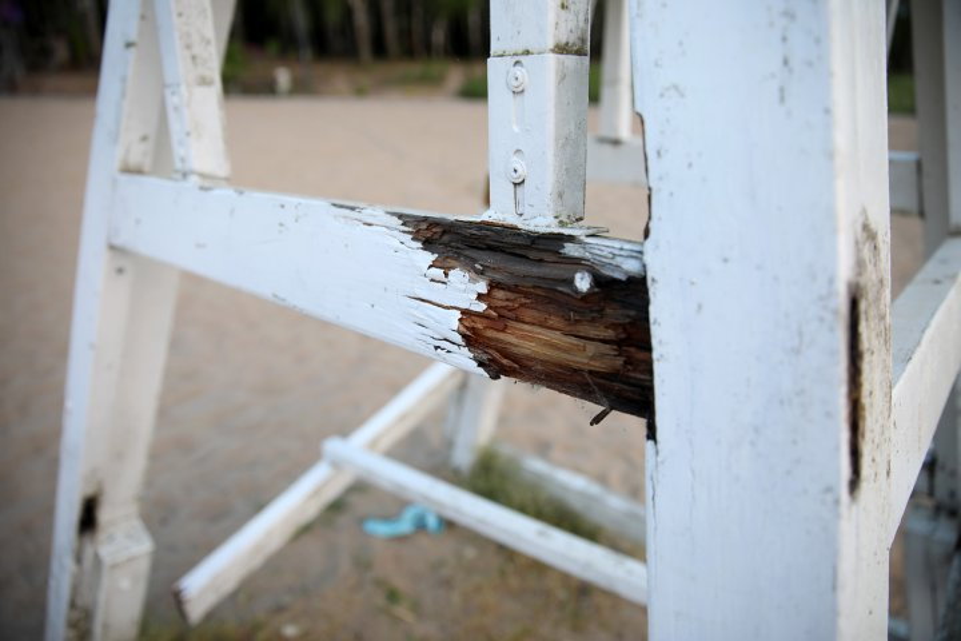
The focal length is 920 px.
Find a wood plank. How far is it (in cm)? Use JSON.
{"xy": [415, 279], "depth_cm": 117.5}
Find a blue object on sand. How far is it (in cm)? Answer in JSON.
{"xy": [405, 522], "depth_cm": 295.7}
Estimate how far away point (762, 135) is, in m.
0.94
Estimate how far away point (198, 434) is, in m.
3.64
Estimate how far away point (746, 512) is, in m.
1.00
